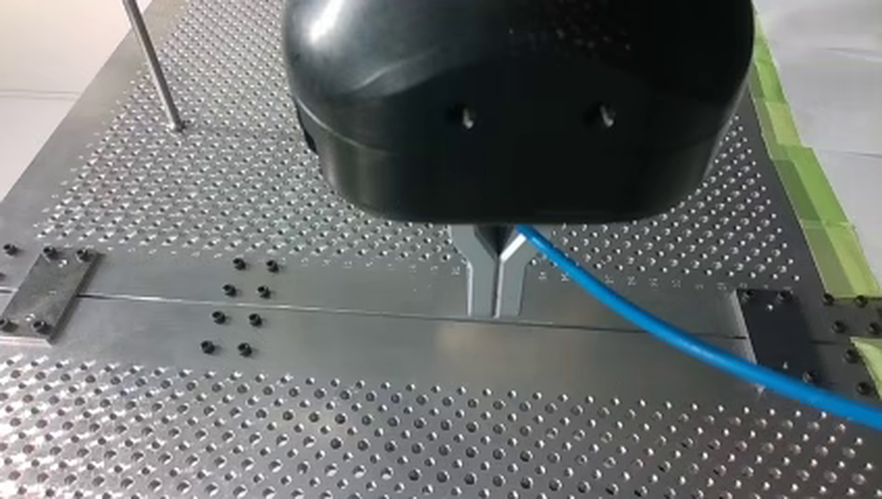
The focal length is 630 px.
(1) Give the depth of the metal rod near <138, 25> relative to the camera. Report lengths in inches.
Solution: 24.0 inches
